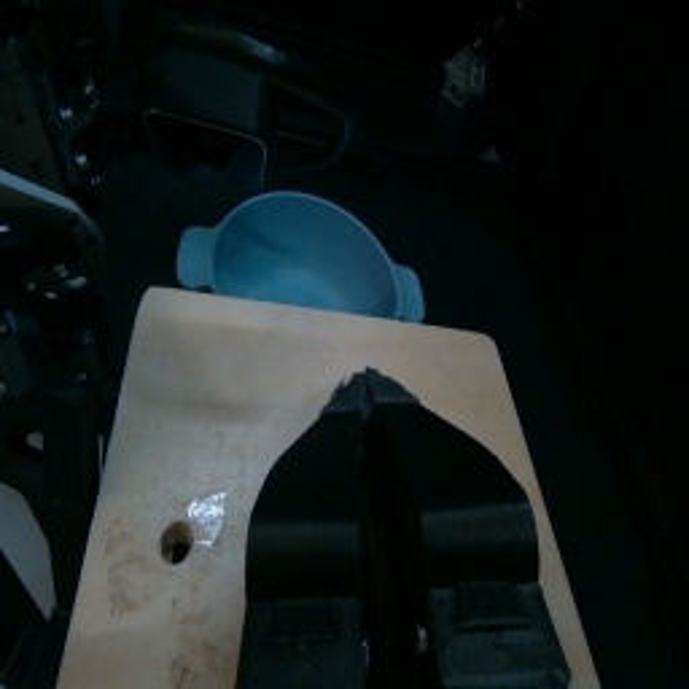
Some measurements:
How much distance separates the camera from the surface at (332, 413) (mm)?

109

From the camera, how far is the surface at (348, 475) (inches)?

3.3

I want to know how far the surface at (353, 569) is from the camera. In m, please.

0.071

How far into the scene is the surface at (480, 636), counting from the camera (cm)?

6.7

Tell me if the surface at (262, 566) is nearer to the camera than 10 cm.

Yep.

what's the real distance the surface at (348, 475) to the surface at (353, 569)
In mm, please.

16

